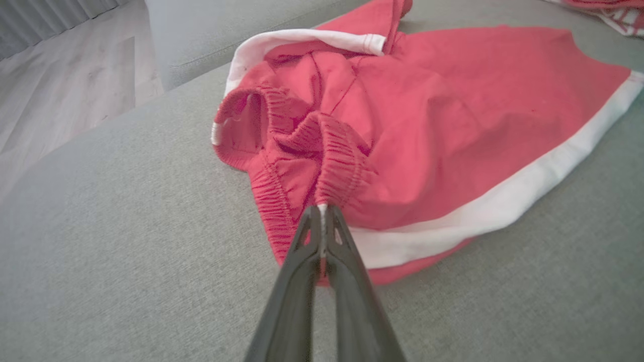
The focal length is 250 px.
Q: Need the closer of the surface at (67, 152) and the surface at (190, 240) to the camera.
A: The surface at (190, 240)
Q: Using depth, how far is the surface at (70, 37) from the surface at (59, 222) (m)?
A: 3.172 m
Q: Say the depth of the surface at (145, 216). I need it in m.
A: 0.190 m
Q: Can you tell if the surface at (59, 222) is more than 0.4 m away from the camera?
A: No
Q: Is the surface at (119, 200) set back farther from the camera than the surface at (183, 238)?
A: Yes
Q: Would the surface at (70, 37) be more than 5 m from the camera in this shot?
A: No
